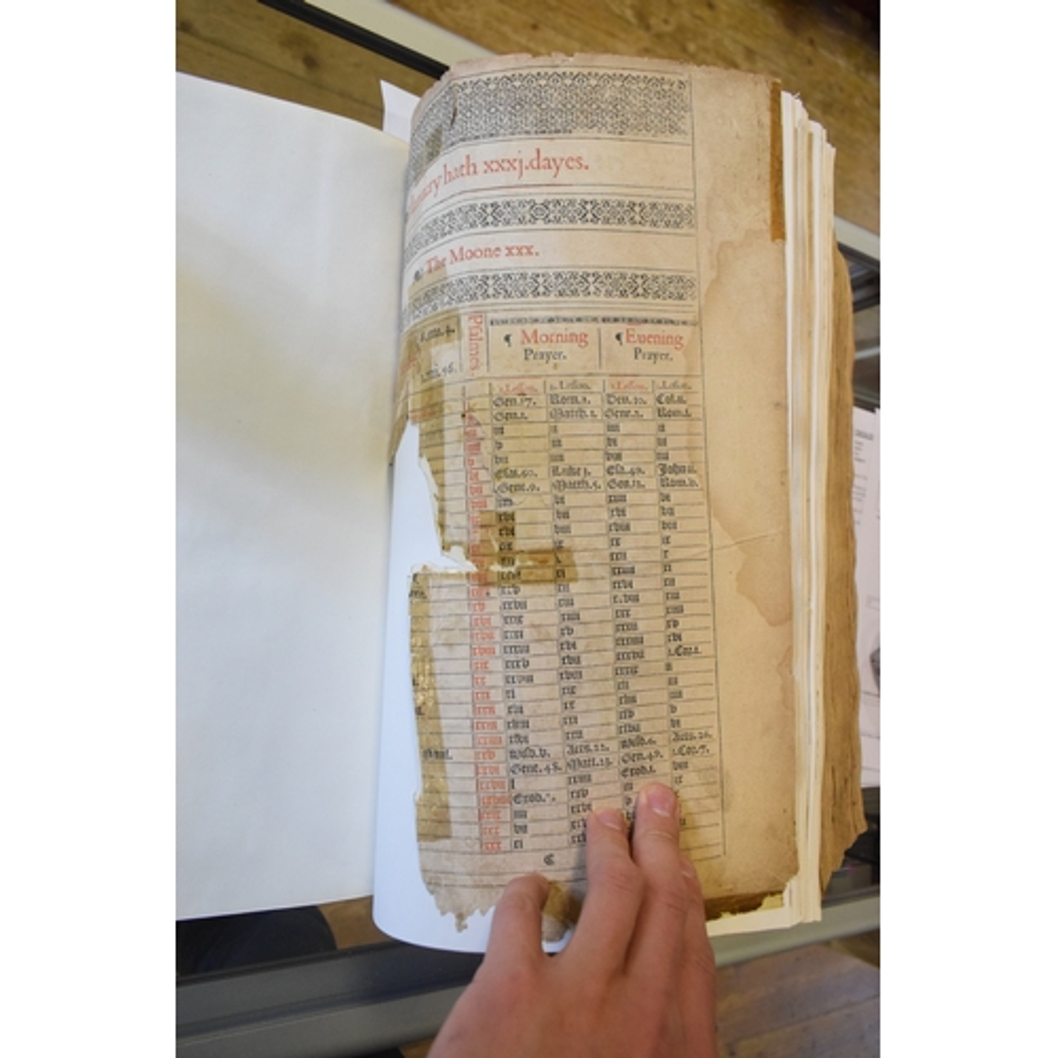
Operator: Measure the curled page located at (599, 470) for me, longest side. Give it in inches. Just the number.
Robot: 13.9
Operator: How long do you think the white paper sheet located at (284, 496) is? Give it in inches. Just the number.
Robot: 13.9
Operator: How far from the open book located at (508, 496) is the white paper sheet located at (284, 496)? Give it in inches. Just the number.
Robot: 4.3
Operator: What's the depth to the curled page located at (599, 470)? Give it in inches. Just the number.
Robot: 15.5
